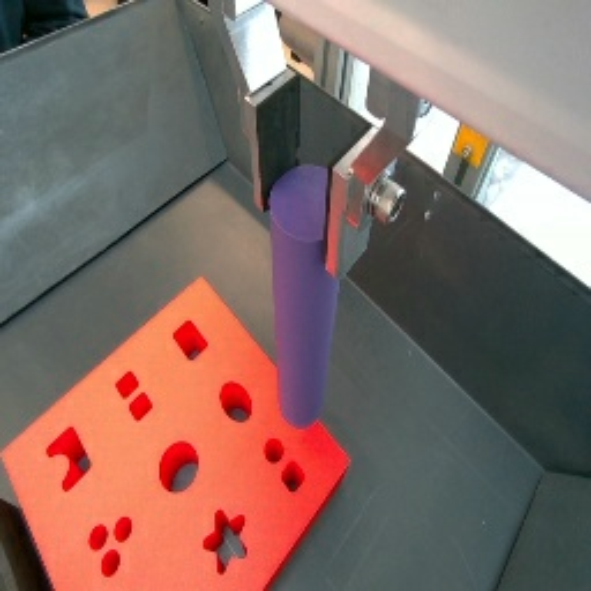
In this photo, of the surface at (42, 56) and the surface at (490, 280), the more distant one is the surface at (42, 56).
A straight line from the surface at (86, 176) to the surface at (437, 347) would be 48.4 cm long.
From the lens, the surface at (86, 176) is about 48.3 cm away.
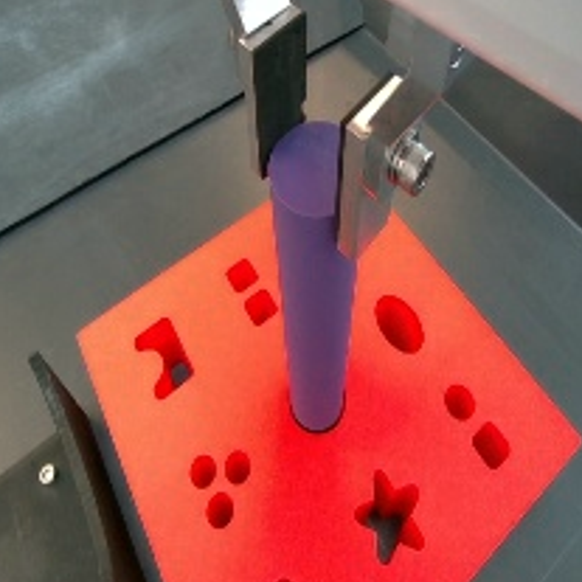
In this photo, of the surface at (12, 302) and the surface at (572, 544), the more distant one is the surface at (12, 302).
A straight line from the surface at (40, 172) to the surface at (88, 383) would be 17.0 cm long.
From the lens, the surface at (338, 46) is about 50.6 cm away.
